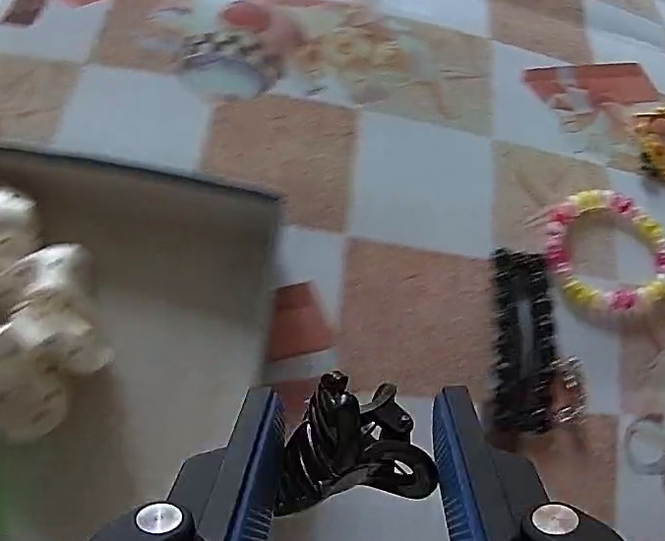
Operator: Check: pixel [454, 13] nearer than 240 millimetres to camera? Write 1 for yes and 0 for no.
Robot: 0
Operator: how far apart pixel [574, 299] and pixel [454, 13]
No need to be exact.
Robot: 163 millimetres
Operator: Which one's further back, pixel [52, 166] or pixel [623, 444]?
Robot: pixel [623, 444]
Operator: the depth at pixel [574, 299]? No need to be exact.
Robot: 257 millimetres
